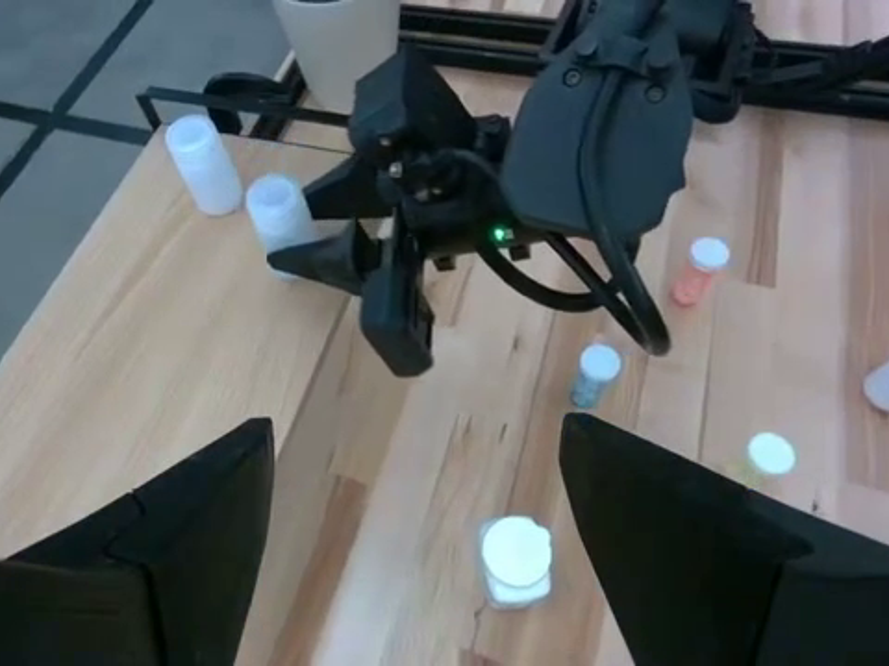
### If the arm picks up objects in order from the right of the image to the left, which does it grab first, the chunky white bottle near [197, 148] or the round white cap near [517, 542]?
the round white cap

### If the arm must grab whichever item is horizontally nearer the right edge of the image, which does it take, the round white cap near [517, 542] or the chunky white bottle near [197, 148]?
the round white cap

